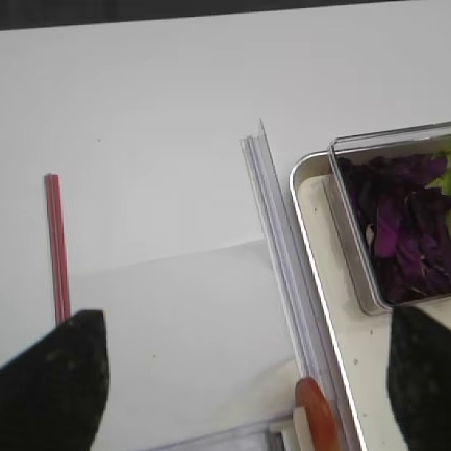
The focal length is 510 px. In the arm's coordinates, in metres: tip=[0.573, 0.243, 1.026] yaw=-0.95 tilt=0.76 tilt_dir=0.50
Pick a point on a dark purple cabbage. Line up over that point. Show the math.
Dark purple cabbage: at (417, 262)
Going straight down, the gripper lands at: (201, 401)
Error right in the image ≈ 0.157 m
Error up in the image ≈ 0.096 m
Image right, in the arm's axes = (cos(yaw), sin(yaw)) = (cos(-0.95), sin(-0.95)) = (0.582, -0.813)
Image up, in the arm's axes = (-sin(yaw), cos(yaw)) = (0.813, 0.582)
Move = error right * image right + error up * image up = 0.157 * (0.582, -0.813) + 0.096 * (0.813, 0.582) = (0.169, -0.072) m
Target = tip + move = (0.573, 0.243) + (0.169, -0.072) = (0.742, 0.171) m
Distance to move = sqrt(0.169^2 + (-0.072)^2) = 0.184 m
Lined up to begin with (within 0.02 m)? 0.184 >= 0.02, so no
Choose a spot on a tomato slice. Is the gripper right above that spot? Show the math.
Tomato slice: at (310, 398)
Going straight down, the gripper lands at: (201, 401)
Error right in the image ≈ 0.065 m
Error up in the image ≈ -0.001 m
Image right, in the arm's axes = (cos(yaw), sin(yaw)) = (cos(-0.95), sin(-0.95)) = (0.582, -0.813)
Image up, in the arm's axes = (-sin(yaw), cos(yaw)) = (0.813, 0.582)
Move = error right * image right + error up * image up = 0.065 * (0.582, -0.813) + (-0.001) * (0.813, 0.582) = (0.037, -0.053) m
Target = tip + move = (0.573, 0.243) + (0.037, -0.053) = (0.610, 0.190) m
Distance to move = sqrt(0.037^2 + (-0.053)^2) = 0.065 m
Lined up (within 0.02 m)? 0.065 >= 0.02, so no
